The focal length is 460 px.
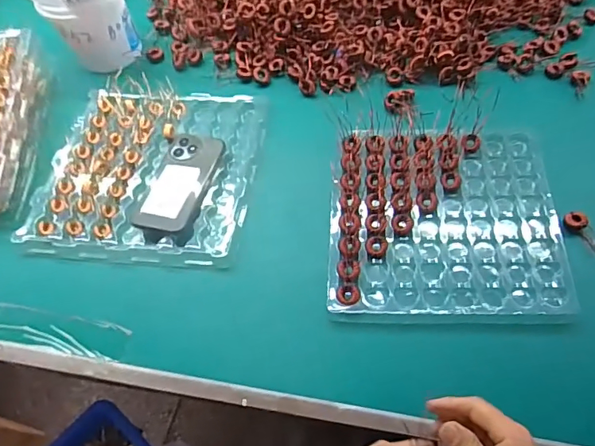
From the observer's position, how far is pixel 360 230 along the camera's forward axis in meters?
0.574

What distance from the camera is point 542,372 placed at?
0.616m

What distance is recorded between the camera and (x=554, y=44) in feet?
2.321

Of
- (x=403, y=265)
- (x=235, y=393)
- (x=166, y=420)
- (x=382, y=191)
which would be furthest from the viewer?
(x=166, y=420)

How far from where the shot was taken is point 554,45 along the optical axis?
70.5 centimetres

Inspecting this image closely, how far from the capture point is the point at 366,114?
0.658 m

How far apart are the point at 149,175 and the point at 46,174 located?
0.144 meters

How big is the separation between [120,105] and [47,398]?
0.863 metres

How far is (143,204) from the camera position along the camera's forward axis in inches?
24.90

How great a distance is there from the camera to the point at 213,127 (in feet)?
2.353

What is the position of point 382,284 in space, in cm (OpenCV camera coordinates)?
(10.2, 7.3, 53.6)

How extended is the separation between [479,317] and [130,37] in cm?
69.3

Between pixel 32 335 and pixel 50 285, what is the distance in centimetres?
6.4

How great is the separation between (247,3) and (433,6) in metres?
0.294

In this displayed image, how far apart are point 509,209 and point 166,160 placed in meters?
0.472

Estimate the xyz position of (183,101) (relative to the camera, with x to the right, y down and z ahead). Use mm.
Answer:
(-169, -182, 733)

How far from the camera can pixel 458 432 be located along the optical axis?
14.92 inches

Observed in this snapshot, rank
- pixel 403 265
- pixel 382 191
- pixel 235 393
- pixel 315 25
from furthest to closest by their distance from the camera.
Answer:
pixel 315 25 > pixel 382 191 > pixel 403 265 > pixel 235 393

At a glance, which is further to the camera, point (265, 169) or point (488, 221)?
point (265, 169)

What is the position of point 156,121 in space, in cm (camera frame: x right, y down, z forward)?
(-20.6, -14.9, 72.3)

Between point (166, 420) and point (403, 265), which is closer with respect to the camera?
point (403, 265)

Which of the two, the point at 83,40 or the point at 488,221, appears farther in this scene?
the point at 83,40

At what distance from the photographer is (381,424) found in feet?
1.497
